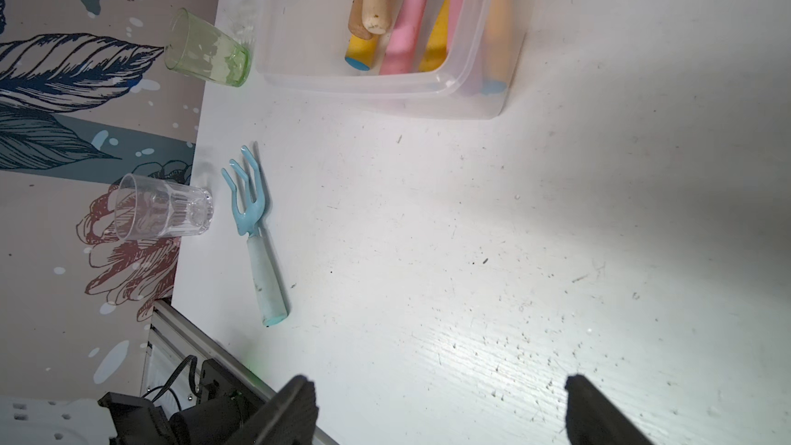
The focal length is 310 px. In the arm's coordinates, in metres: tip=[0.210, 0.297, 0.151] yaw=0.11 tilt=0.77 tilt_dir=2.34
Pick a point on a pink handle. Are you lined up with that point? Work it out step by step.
Pink handle: pixel (404, 35)
Where the gripper would land if lowered straight down: (540, 316)
Offset right in the image ≈ -0.094 m
Offset up in the image ≈ 0.208 m
Image right, in the arm's axes = (cos(yaw), sin(yaw)) = (cos(0.11), sin(0.11)) = (0.994, 0.110)
Image up, in the arm's axes = (-sin(yaw), cos(yaw)) = (-0.110, 0.994)
Move = offset right × image right + offset up × image up = -0.094 × (0.994, 0.110) + 0.208 × (-0.110, 0.994) = (-0.116, 0.196) m
Target = tip + move = (0.210, 0.297) + (-0.116, 0.196) = (0.094, 0.493) m
Length of the move = √((-0.116)² + 0.196²) = 0.228 m
Lined up (within 0.02 m)? 0.228 ≥ 0.02, so no
